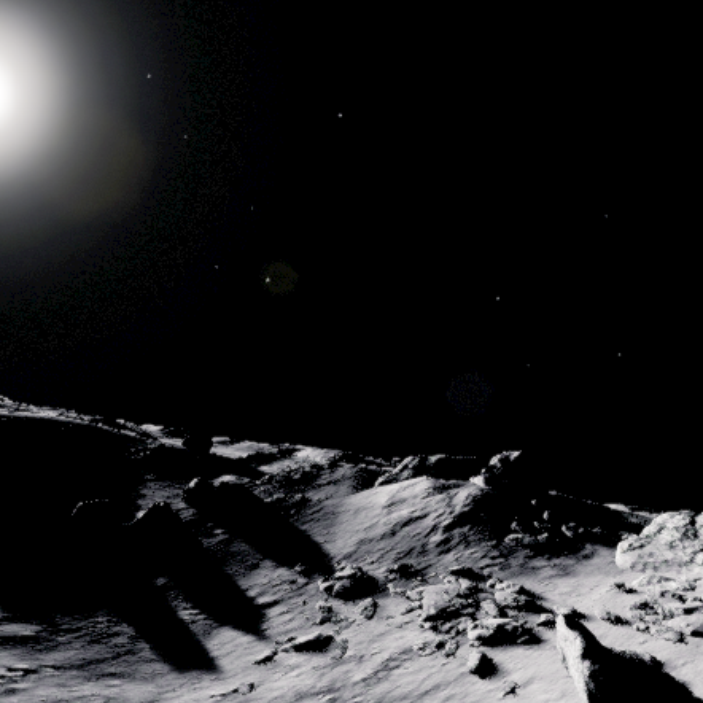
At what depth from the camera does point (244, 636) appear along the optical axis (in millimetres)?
25025

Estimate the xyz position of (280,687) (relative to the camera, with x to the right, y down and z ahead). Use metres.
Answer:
(-2.76, 13.45, 20.72)

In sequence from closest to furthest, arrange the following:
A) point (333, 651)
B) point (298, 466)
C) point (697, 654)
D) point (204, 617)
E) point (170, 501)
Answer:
point (697, 654), point (333, 651), point (204, 617), point (170, 501), point (298, 466)

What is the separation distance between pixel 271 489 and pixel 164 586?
1531 cm

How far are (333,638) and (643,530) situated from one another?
1916 cm

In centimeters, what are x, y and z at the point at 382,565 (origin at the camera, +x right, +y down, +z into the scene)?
(189, 1289, 3060)

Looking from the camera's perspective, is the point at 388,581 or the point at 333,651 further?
the point at 388,581

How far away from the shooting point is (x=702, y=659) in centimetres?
1677

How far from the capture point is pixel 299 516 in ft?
129

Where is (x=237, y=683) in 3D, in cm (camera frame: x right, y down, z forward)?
(-459, 1364, 2135)

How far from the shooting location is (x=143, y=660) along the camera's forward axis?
23.1 meters

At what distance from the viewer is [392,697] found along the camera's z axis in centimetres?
1896

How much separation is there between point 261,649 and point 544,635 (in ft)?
40.7

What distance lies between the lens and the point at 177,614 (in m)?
27.4

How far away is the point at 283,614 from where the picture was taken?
88.2 ft

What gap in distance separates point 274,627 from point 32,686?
1005cm

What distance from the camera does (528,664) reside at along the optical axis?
62.3 feet

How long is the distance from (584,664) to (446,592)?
33.2 ft

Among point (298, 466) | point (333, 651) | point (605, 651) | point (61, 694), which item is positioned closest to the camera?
point (605, 651)

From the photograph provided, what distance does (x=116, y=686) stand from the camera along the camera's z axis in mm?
21079

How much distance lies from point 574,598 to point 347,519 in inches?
679

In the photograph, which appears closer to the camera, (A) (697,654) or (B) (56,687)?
(A) (697,654)

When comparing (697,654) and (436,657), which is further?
(436,657)
